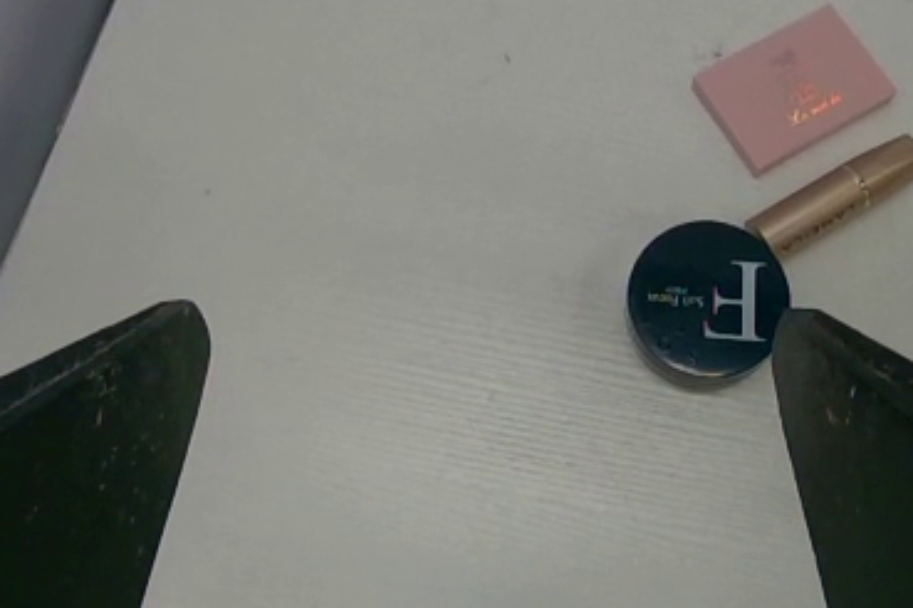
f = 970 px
(1) If this image were projected onto a see-through screen, is the pink palette on the left or right for viewers behind the screen?
Solution: left
(2) Pushing the pink palette from its left side in the image, would it travel toward the middle or the edge of the photo?
Solution: the edge
